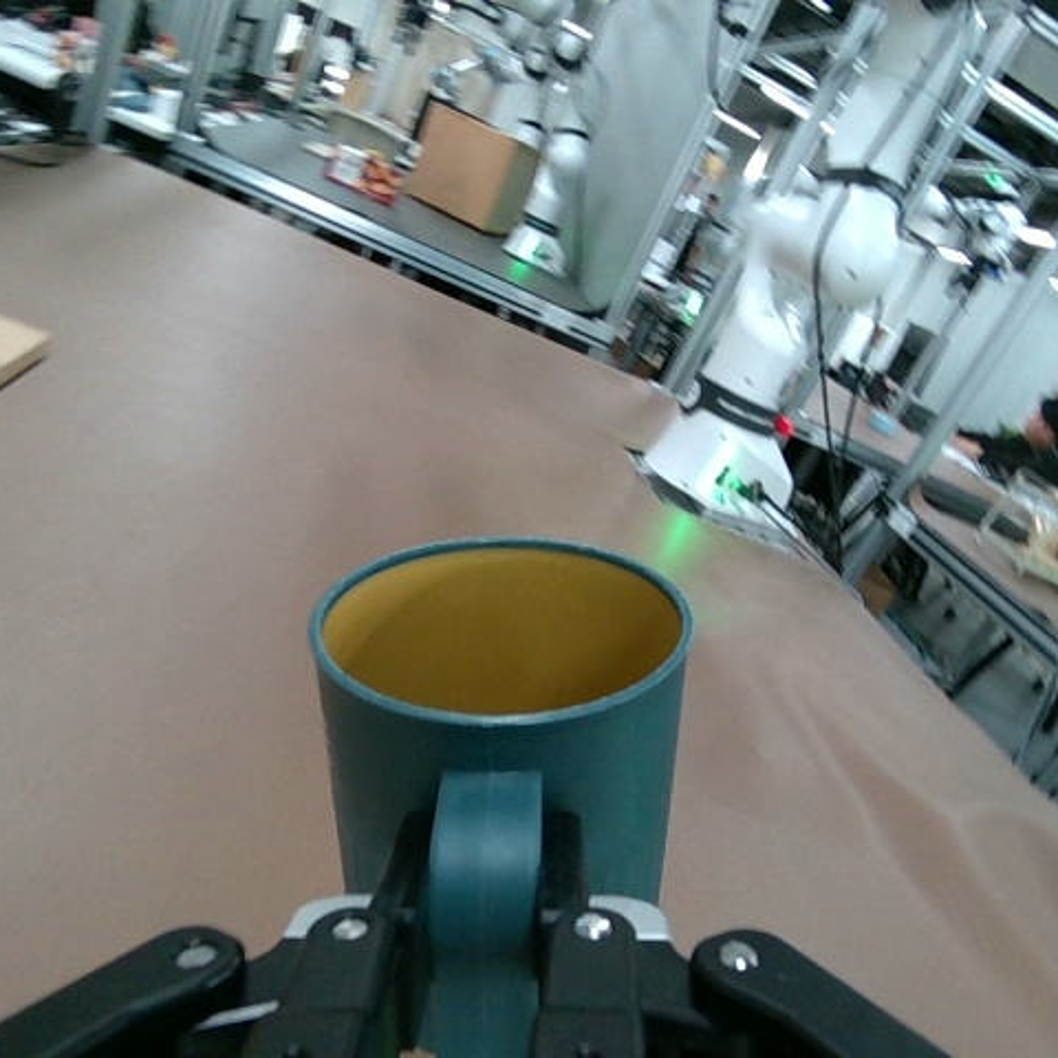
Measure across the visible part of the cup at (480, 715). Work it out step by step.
Real span ~ 6.6 cm
Edges: (322, 711), (679, 722)
Apparent span = sqrt((679 - 322)**2 + (722 - 711)**2) = 357 px
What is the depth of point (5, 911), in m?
0.283
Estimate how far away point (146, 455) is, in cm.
59.7
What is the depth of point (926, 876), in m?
0.558
